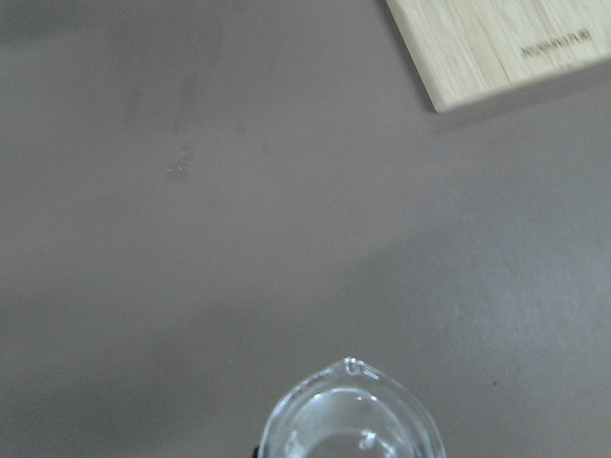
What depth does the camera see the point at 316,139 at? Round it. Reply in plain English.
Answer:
Somewhere near 37 centimetres.
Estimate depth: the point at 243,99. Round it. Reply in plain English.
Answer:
About 38 centimetres.
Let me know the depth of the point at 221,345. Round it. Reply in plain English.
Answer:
Roughly 33 centimetres from the viewpoint.
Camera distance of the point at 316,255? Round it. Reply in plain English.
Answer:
It's 35 centimetres away.
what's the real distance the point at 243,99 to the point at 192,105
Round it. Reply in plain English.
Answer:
The distance is about 4 centimetres.
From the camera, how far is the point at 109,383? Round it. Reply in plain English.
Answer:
About 32 centimetres from the camera.
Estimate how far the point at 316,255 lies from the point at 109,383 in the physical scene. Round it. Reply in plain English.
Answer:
Around 18 centimetres.
